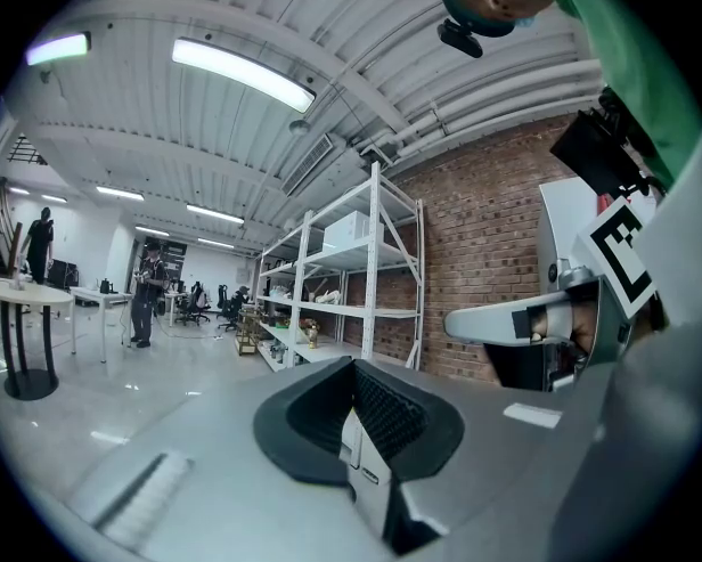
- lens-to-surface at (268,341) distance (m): 2.68
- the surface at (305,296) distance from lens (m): 1.93
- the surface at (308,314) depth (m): 2.67
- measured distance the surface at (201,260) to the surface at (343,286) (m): 6.09
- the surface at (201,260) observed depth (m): 4.97
